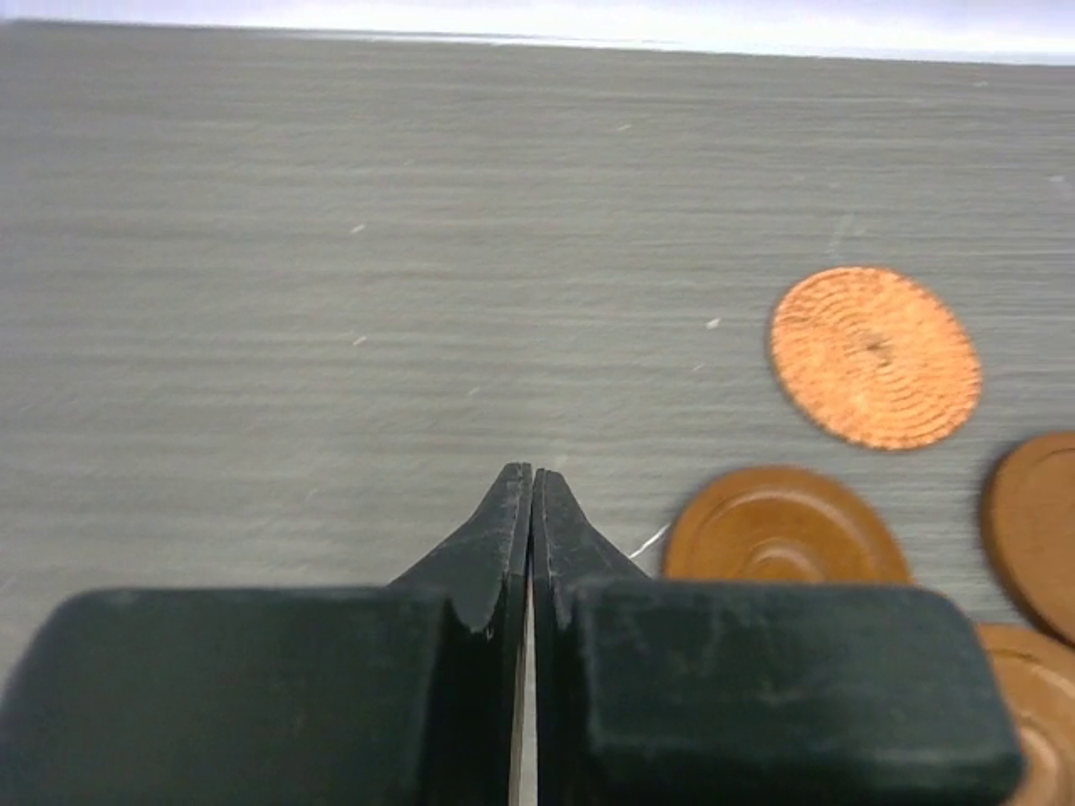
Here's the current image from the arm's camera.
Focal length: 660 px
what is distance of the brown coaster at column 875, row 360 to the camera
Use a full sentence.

Relative to the camera, the brown coaster at column 875, row 360 sits at a depth of 335mm.

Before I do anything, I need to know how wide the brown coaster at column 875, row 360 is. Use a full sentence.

The width across the brown coaster at column 875, row 360 works out to 106mm.

